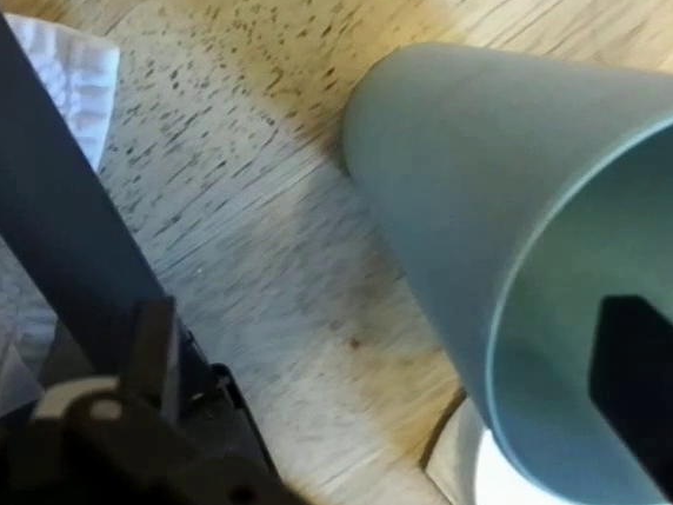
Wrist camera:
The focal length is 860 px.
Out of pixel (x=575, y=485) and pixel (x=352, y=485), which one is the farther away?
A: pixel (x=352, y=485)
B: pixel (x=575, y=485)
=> A
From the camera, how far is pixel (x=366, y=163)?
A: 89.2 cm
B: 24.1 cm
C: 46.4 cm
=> B
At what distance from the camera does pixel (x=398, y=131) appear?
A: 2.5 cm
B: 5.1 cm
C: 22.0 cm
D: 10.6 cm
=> C
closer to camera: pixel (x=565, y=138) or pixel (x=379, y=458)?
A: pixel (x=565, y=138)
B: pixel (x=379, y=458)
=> A
